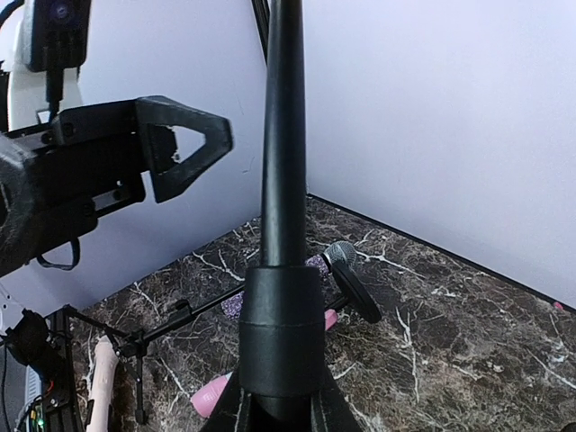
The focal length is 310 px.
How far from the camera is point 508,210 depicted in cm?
41.8

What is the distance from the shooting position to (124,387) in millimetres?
410

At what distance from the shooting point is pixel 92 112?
141mm

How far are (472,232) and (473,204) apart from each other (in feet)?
0.19

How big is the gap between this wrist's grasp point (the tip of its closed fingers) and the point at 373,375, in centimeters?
34.6

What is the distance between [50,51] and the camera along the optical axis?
0.11 meters

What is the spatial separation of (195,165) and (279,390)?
116 millimetres

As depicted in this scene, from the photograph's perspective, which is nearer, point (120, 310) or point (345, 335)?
point (345, 335)

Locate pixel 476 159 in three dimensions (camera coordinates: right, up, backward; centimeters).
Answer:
(32.8, 9.5, -43.8)

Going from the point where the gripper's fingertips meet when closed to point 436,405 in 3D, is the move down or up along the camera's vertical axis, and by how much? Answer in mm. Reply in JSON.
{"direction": "down", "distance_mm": 186}

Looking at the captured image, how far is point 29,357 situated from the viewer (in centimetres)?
36.6

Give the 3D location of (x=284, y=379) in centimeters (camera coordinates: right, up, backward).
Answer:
(0.1, -3.8, -6.5)

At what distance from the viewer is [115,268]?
2.231ft

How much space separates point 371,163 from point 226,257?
38.5 cm

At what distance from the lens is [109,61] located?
1.741 ft

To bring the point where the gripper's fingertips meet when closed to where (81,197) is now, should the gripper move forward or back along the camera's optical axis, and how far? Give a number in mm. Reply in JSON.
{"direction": "forward", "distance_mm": 48}

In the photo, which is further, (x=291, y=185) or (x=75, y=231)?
(x=75, y=231)

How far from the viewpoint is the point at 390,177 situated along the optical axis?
623mm

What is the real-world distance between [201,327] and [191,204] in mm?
342

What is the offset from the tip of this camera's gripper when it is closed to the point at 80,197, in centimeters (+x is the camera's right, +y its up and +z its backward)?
(-10.7, 6.2, -4.7)

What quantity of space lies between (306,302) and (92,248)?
72.3 cm

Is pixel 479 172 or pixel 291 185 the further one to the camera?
pixel 479 172

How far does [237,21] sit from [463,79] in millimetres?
552

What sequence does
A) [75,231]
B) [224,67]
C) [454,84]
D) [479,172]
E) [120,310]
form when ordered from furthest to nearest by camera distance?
[224,67] > [120,310] > [479,172] > [454,84] > [75,231]

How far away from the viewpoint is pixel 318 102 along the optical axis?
70.5 cm

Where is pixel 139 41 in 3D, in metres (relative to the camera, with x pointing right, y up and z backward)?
(-0.306, 0.383, -0.553)

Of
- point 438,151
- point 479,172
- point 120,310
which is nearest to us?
point 479,172
